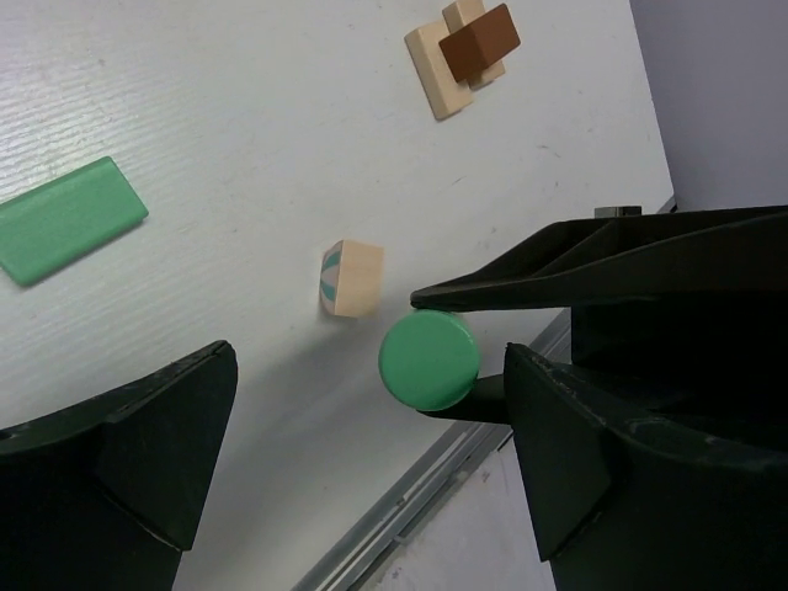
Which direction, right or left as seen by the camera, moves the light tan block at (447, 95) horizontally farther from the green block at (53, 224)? right
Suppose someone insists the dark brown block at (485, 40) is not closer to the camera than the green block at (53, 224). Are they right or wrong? right
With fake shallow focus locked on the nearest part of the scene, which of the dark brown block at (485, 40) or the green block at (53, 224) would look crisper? the green block
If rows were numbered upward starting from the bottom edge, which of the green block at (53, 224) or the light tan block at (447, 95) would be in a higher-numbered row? the light tan block
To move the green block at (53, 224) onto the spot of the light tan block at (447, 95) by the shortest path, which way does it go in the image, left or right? right
